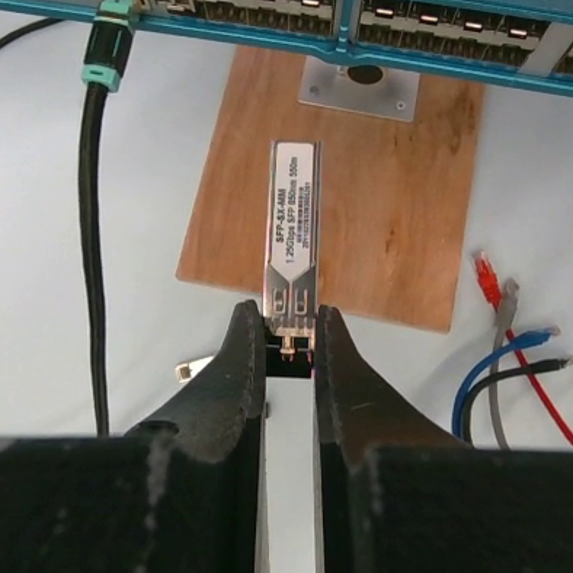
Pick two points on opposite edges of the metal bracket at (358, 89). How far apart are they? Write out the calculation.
True span: about 9.7 cm
Endpoints: (301, 81), (416, 98)
Span in pixels = sqrt((416 - 301)^2 + (98 - 81)^2) = 116 px
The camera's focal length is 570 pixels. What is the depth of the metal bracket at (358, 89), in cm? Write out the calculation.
Depth = focal length * true span / span in pixels = 570 * 9.7 / 116 = 47.7 cm
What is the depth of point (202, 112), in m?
0.489
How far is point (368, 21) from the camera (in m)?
0.178
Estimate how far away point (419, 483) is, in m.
0.037
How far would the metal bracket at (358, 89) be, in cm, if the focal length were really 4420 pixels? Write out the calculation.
Depth = focal length * true span / span in pixels = 4420 * 9.7 / 116 = 369.6 cm
